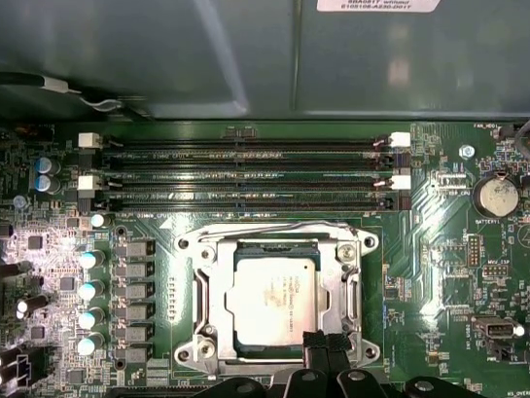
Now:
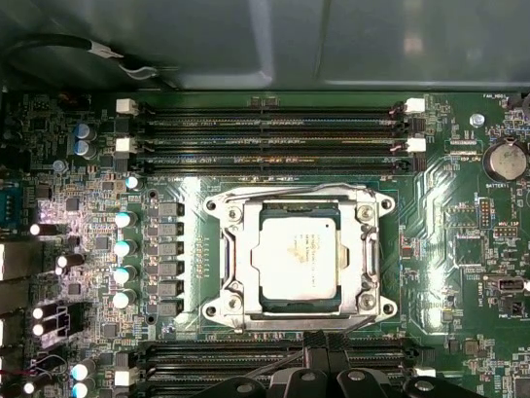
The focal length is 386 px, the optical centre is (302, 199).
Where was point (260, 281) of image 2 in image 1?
[234, 325]
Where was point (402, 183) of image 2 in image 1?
[386, 219]
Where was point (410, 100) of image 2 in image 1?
[395, 134]
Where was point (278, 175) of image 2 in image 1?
[255, 211]
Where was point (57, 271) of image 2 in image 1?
[19, 315]
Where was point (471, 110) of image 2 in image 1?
[460, 141]
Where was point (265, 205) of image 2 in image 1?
[240, 244]
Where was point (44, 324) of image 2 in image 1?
[4, 372]
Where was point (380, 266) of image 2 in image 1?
[362, 308]
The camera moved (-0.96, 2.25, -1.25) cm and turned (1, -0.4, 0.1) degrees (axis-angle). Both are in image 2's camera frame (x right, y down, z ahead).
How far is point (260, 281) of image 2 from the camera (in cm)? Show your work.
Same point in image 1: (234, 325)
Lens distortion: small
With the camera's turn undone = (234, 325) rotated by (-1, 0.4, -0.1) degrees = (237, 332)
Disparity in y = 332 - 281 = 51 px
Pixels from centre = 332 - 199 = 133 px
Depth = (focal length · move down - pixels from centre · move ahead) / disparity = (386 · 2.25 - 133 · (-1.25)) / 51 = (868.5 - (-166.25)) / 51 = 1034.75 / 51 = 20.3 cm
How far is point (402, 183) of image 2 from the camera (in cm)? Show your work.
Same point in image 1: (386, 219)
Lens distortion: small
With the camera's turn undone = (386, 219) rotated by (-1, 0.4, -0.1) degrees = (389, 226)
Disparity in y = 226 - 183 = 43 px
Pixels from centre = 226 - 199 = 27 px
Depth = (focal length · move down - pixels from centre · move ahead) / disparity = (386 · 2.25 - 27 · (-1.25)) / 43 = (868.5 - (-33.75)) / 43 = 902.25 / 43 = 21.0 cm
